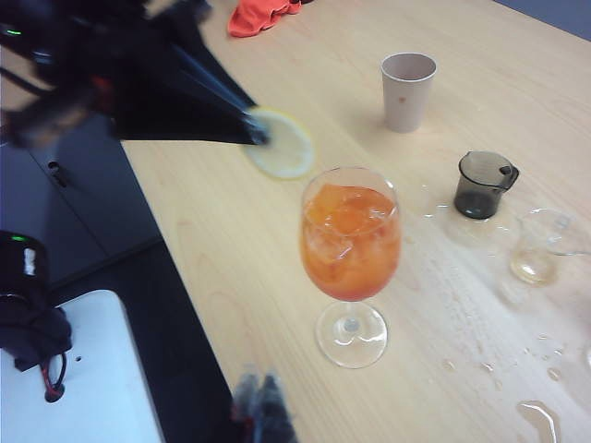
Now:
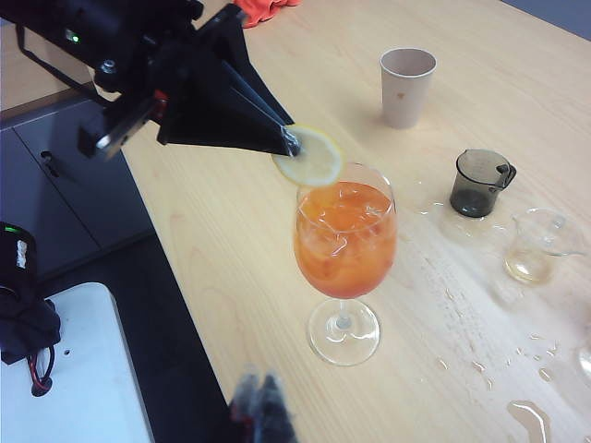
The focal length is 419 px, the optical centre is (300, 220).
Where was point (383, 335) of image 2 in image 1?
[391, 337]
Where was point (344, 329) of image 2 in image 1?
[352, 332]
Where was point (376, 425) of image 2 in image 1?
[385, 427]
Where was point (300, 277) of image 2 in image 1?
[307, 281]
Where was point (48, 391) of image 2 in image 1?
[60, 397]
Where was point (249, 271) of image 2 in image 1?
[256, 276]
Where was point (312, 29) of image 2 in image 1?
[314, 36]
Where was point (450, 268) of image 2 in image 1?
[455, 269]
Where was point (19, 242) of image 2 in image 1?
[27, 250]
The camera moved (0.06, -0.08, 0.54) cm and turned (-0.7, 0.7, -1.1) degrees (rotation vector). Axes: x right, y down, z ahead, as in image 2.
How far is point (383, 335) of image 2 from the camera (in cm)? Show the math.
Same point in image 1: (391, 337)
Lens distortion: small
Without the rotation = (391, 337) rotated by (0.7, -0.7, 1.1) degrees = (383, 333)
Disparity in y = 333 - 335 = -2 px, too small to triangulate
Estimated depth ~ 42.1 cm
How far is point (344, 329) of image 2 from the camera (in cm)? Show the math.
Same point in image 1: (352, 332)
Lens distortion: small
Without the rotation = (352, 332) rotated by (0.7, -0.7, 1.1) degrees = (345, 327)
Disparity in y = 327 - 329 = -2 px, too small to triangulate
Estimated depth ~ 42.6 cm
